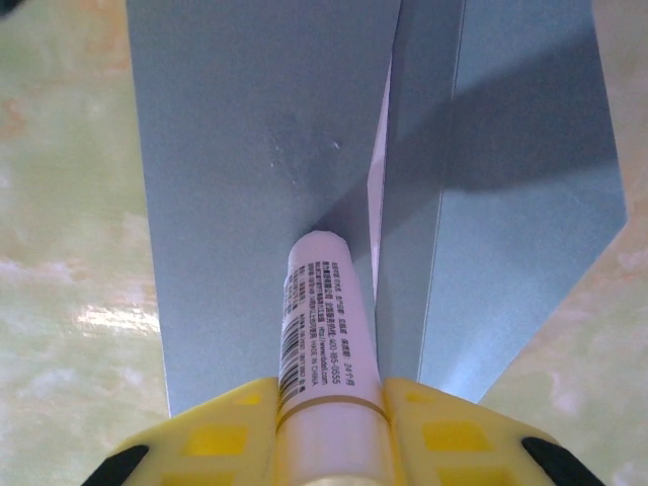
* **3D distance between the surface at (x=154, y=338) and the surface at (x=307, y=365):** 108 mm
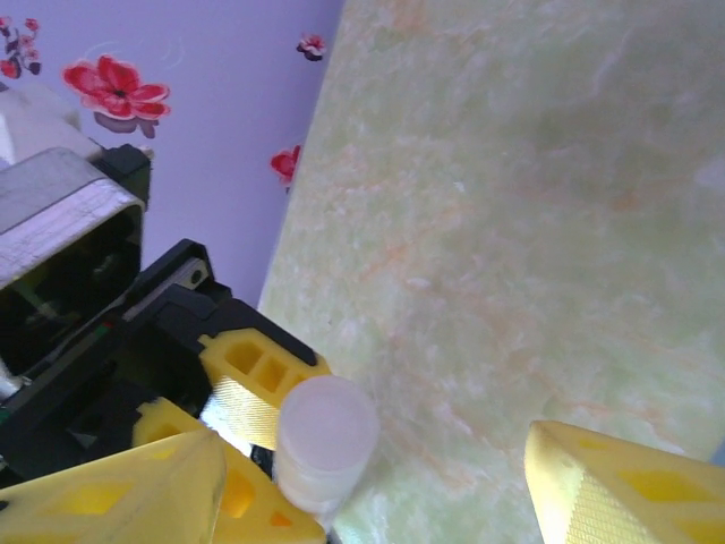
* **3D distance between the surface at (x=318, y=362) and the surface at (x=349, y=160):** 384 mm
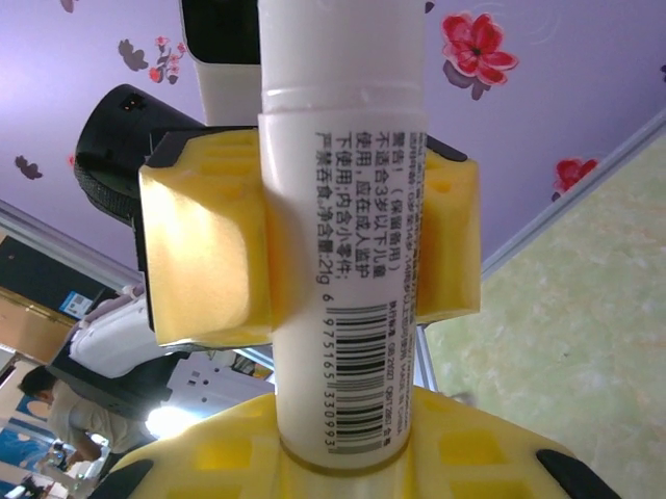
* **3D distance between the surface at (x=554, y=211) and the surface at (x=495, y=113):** 171 mm
